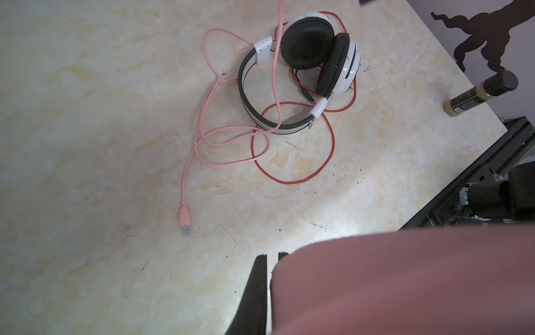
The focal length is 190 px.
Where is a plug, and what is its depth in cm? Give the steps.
Pixel: (184, 218)
Edges: (183, 202), (187, 234)
Apparent size = √((187 - 183)² + (234 - 202)²) = 32 px
True size ≈ 4.7 cm
Depth = focal length × true size / apparent size = 190 × 4.7 / 32 = 27.9 cm
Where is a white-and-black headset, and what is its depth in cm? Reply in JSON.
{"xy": [311, 47], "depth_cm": 34.6}
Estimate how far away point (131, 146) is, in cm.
30.7
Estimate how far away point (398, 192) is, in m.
0.370
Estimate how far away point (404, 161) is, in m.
0.391
